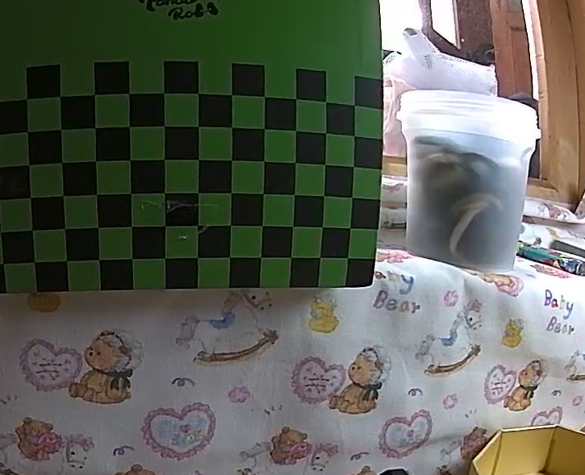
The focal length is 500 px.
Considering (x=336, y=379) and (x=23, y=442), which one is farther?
(x=336, y=379)

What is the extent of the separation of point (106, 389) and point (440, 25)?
1.072 metres

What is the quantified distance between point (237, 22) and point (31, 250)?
0.123 metres

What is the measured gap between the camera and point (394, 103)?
0.460 meters

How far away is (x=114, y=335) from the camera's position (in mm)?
210

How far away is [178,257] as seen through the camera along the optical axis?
0.639 feet

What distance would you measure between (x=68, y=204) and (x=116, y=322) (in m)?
0.062

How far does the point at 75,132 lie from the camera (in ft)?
0.569

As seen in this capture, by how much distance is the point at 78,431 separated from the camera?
0.210 metres

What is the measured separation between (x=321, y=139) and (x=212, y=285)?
76mm

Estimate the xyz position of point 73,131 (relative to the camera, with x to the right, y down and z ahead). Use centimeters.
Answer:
(-8.0, -4.3, 17.3)

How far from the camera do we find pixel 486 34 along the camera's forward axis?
0.909m

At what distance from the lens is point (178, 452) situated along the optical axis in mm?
229

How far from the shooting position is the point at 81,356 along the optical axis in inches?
8.11

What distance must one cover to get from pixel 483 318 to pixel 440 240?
53mm

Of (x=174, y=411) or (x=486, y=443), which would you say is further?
(x=486, y=443)

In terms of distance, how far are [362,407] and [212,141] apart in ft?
0.525

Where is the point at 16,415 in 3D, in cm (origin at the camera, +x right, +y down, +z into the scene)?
(-12.9, 8.4, 19.8)

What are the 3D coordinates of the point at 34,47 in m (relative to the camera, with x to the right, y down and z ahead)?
(-0.092, -0.077, 0.163)

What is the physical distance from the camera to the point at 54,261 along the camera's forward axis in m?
0.179

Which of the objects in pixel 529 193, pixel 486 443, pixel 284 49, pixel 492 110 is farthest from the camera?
pixel 529 193

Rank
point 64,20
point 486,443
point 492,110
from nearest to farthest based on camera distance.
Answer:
point 64,20 → point 492,110 → point 486,443

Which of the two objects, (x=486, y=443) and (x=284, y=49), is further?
(x=486, y=443)
